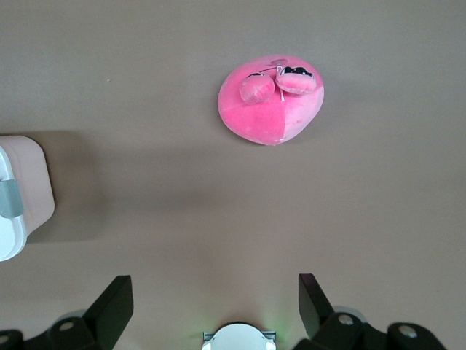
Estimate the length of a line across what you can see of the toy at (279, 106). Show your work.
True size: about 15.2 cm
Endpoints: (239, 66), (302, 129)
Size in the image = sqrt((302 - 239)^2 + (129 - 66)^2) = 89 px
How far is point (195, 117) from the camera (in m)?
0.584
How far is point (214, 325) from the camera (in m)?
0.715
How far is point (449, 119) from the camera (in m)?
0.581
